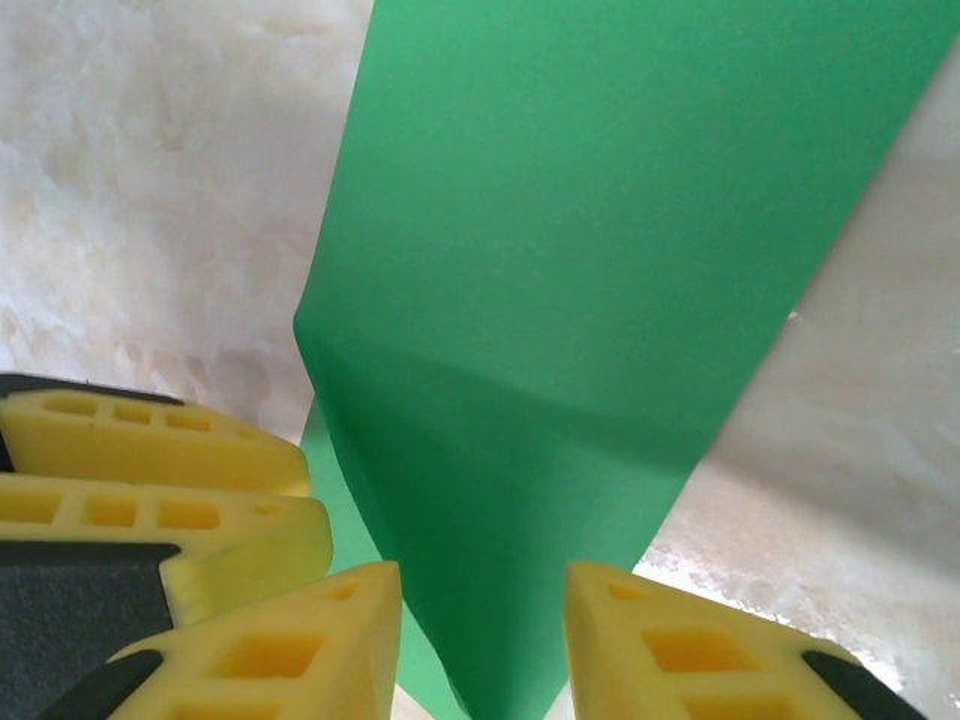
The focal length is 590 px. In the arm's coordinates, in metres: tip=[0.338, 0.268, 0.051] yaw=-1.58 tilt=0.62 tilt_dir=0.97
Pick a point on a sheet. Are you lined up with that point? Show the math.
Sheet: at (600, 225)
Going straight down, the gripper lands at: (577, 509)
Gap right in the image ~ 0.005 m
Gap up in the image ~ 0.060 m
Image right, in the arm's axes = (cos(yaw), sin(yaw)) = (cos(-1.58), sin(-1.58)) = (-0.009, -1.000)
Image up, in the arm's axes = (-sin(yaw), cos(yaw)) = (1.000, -0.009)
Move = gap right * image right + gap up * image up = 0.005 * (-0.009, -1.000) + 0.060 * (1.000, -0.009) = (0.060, -0.006) m
Goal = tip + move = (0.338, 0.268) + (0.060, -0.006) = (0.398, 0.262) m
Length of the move = sqrt(0.060**2 + (-0.006)**2) = 0.060 m
Lined up (within 0.02 m)? 0.060 >= 0.02, so no
